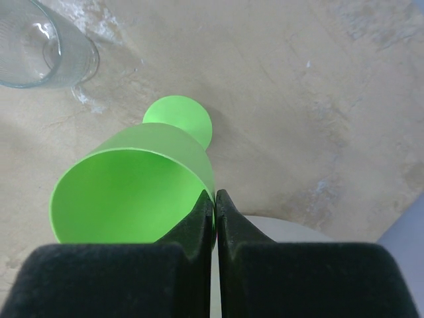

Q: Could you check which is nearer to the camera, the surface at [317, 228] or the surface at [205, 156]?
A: surface at [205, 156]
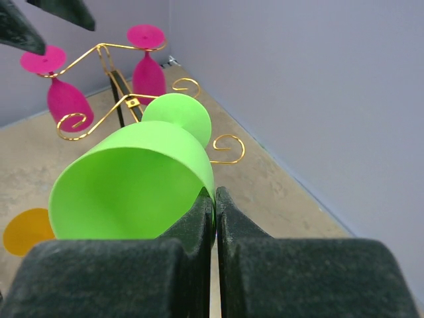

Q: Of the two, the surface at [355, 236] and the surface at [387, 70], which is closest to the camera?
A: surface at [387, 70]
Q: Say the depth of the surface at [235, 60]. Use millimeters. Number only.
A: 736
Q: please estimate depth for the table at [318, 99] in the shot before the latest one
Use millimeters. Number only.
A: 348
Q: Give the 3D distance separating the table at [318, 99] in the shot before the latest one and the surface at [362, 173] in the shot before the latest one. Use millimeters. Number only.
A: 138
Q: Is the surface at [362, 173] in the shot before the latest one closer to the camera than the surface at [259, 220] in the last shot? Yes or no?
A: Yes
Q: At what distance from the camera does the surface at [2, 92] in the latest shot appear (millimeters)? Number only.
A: 686
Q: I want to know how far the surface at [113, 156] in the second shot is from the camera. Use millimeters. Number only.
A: 164
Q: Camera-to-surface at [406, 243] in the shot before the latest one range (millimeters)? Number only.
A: 415
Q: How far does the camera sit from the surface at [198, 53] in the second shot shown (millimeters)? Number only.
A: 848
